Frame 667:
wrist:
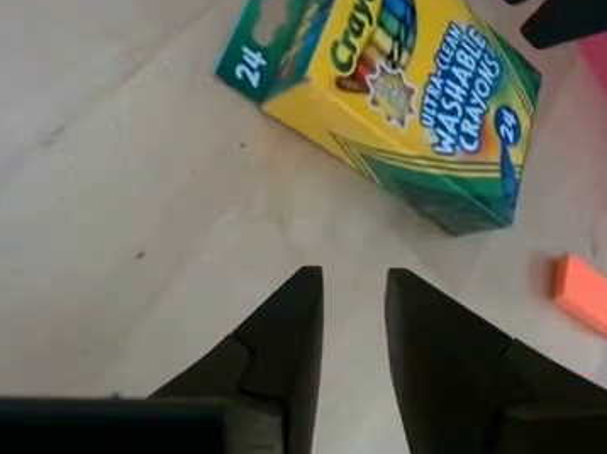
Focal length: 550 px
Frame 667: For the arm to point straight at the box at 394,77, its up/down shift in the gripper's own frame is 3.0 centimeters up.
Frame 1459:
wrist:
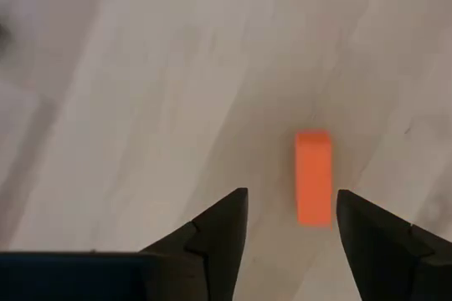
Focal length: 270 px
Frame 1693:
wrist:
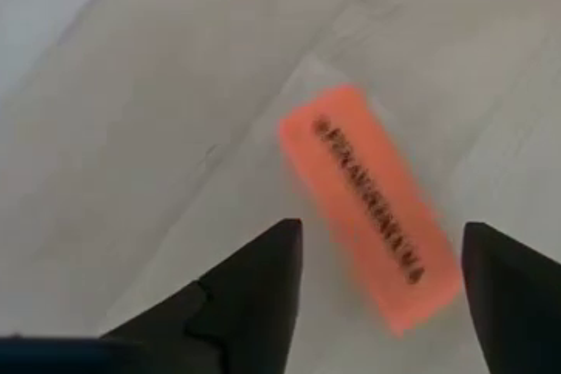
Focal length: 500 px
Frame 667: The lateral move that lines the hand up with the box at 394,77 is 2.0 centimeters to the right.
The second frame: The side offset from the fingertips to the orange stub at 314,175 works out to 1.9 centimeters to the right.
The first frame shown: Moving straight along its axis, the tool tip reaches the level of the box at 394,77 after 8.6 centimeters.
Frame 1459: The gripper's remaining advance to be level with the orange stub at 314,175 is 5.4 centimeters.
